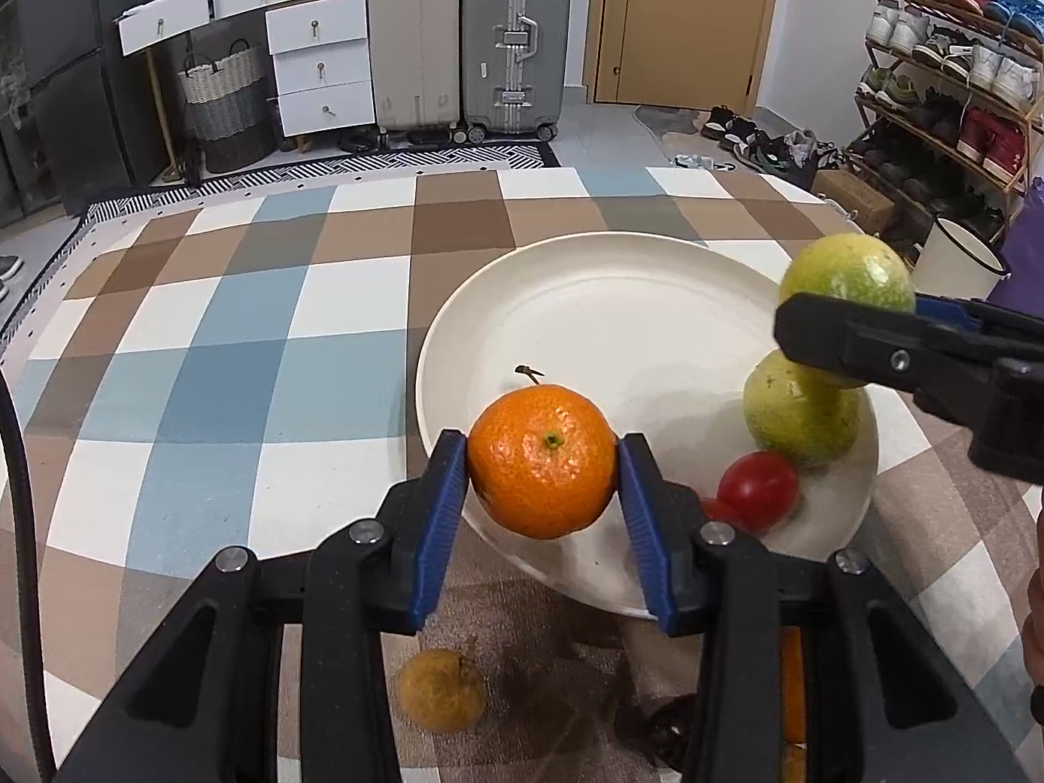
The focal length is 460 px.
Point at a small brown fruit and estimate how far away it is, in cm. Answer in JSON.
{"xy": [443, 687], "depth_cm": 9.9}
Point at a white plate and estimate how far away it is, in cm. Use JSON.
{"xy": [601, 304], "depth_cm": 25.6}
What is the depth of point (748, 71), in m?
2.114
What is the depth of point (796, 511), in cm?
16.6
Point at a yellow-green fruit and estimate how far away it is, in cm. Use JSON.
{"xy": [800, 413], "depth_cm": 16.1}
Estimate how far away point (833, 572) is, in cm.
6.3
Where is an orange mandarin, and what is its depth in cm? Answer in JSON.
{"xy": [542, 459], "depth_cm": 10.7}
